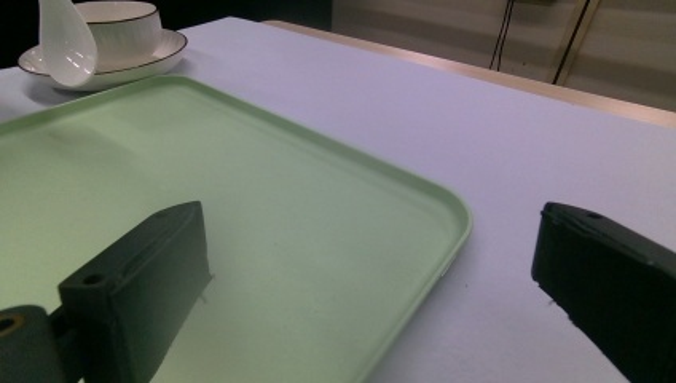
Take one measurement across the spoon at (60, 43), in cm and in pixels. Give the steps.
Physical size ≈ 4.8 cm
Endpoints: (40, 43), (94, 43)
Apparent size = 94 − 40 = 54 px
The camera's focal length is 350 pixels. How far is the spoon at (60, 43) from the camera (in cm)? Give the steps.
Depth = focal length × physical size ÷ apparent size = 350 × 4.8 ÷ 54 = 31.1 cm
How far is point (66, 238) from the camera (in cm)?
21.4
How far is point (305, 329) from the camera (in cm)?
16.6
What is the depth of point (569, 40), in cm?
120.0
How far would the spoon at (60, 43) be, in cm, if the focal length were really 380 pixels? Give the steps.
Depth = focal length × physical size ÷ apparent size = 380 × 4.8 ÷ 54 = 33.8 cm
